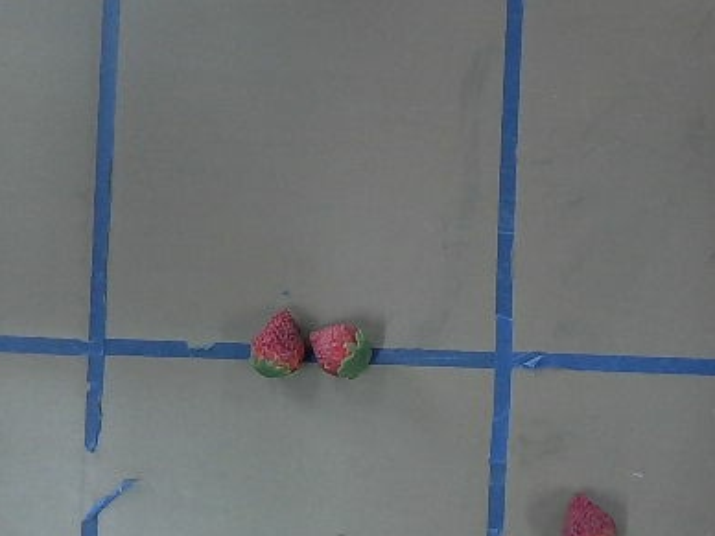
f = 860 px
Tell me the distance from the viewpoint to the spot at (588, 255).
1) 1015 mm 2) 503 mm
2) 503 mm

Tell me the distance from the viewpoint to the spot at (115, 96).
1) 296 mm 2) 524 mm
2) 524 mm

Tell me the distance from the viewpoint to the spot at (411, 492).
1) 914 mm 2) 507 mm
2) 507 mm

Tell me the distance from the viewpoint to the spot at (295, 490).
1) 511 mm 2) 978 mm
1) 511 mm

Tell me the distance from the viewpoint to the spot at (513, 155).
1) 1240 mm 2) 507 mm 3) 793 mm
2) 507 mm

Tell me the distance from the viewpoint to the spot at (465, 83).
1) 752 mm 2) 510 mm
2) 510 mm

